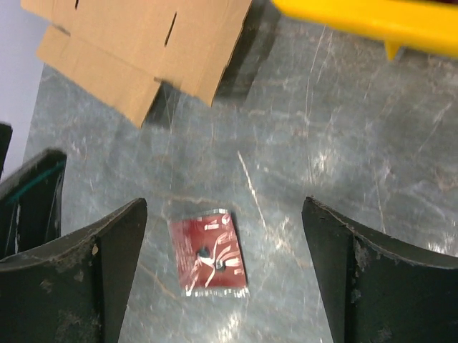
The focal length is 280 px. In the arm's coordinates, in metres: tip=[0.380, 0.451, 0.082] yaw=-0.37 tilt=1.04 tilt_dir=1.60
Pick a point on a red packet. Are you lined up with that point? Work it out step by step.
Red packet: at (204, 239)
Going straight down, the gripper lands at: (272, 199)
Error right in the image ≈ -0.062 m
Error up in the image ≈ -0.036 m
Image right, in the arm's axes = (cos(yaw), sin(yaw)) = (cos(-0.37), sin(-0.37)) = (0.932, -0.362)
Image up, in the arm's axes = (-sin(yaw), cos(yaw)) = (0.362, 0.932)
Move = error right × image right + error up × image up = -0.062 × (0.932, -0.362) + (-0.036) × (0.362, 0.932) = (-0.071, -0.011) m
New position = tip + move = (0.380, 0.451) + (-0.071, -0.011) = (0.309, 0.440) m
Length of the move = √((-0.071)² + (-0.011)²) = 0.072 m
Lined up (within 0.02 m)? 0.072 ≥ 0.02, so no
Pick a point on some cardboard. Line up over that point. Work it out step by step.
Cardboard: at (118, 48)
Going straight down, the gripper lands at: (272, 199)
Error right in the image ≈ -0.171 m
Error up in the image ≈ 0.156 m
Image right, in the arm's axes = (cos(yaw), sin(yaw)) = (cos(-0.37), sin(-0.37)) = (0.932, -0.362)
Image up, in the arm's axes = (-sin(yaw), cos(yaw)) = (0.362, 0.932)
Move = error right × image right + error up × image up = -0.171 × (0.932, -0.362) + 0.156 × (0.362, 0.932) = (-0.103, 0.207) m
New position = tip + move = (0.380, 0.451) + (-0.103, 0.207) = (0.277, 0.658) m
Length of the move = √((-0.103)² + 0.207²) = 0.231 m
Lined up to begin with (within 0.02 m)? 0.231 ≥ 0.02, so no
